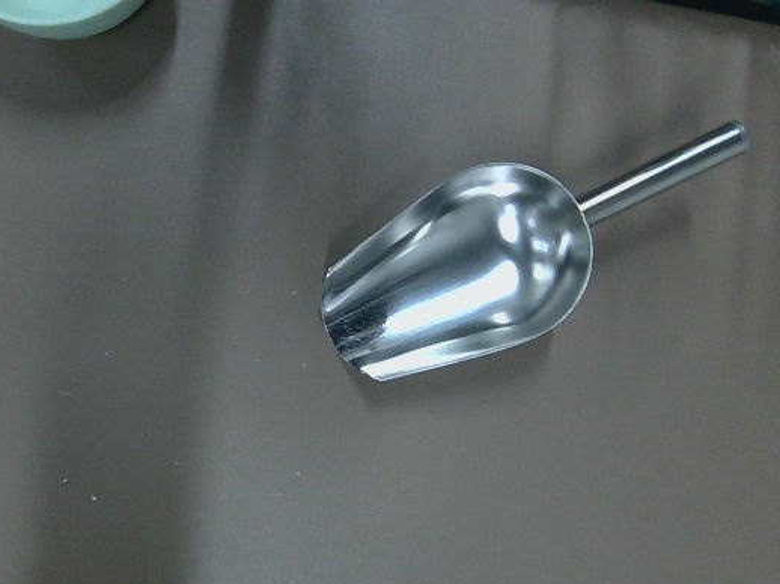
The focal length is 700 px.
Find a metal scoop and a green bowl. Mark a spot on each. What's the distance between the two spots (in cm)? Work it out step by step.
Metal scoop: pixel (484, 264), depth ≈ 38.3 cm
Green bowl: pixel (54, 23), depth ≈ 35.4 cm
Gap across the image ≈ 25.5 cm
Depth gap = 38.3 − 35.4 = 2.9 cm
Distance = √(gap across the image² + depth gap²) = √(25.5² + 2.9²) = 25.7 cm
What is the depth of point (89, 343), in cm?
40.4
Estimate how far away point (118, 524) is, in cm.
40.1
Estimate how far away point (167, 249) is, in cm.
40.7
